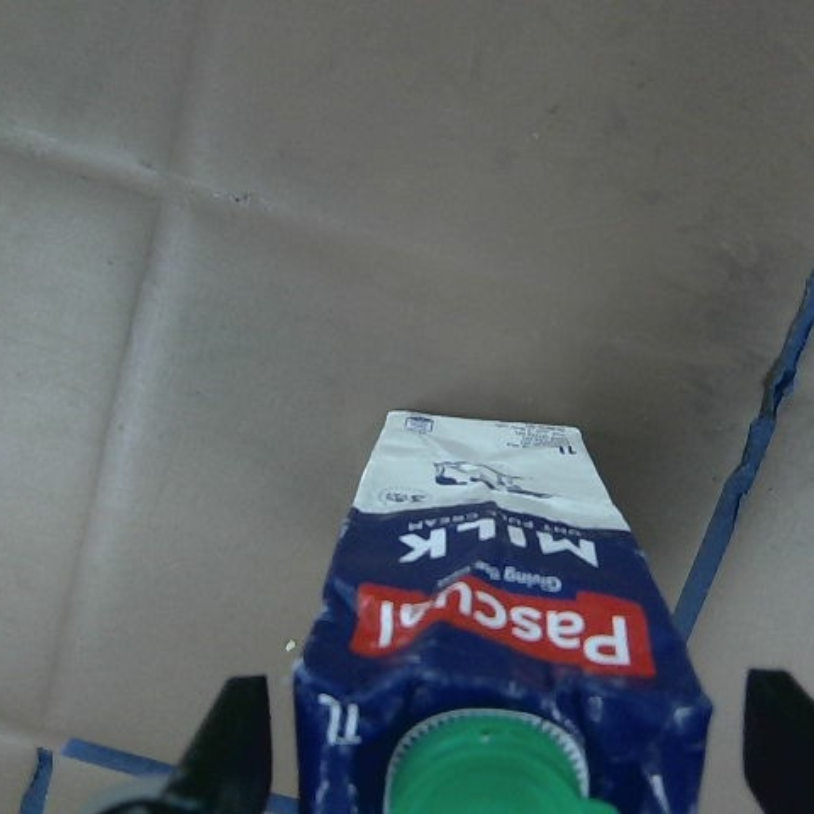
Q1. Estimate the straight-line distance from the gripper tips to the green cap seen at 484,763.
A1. About 4.2cm.

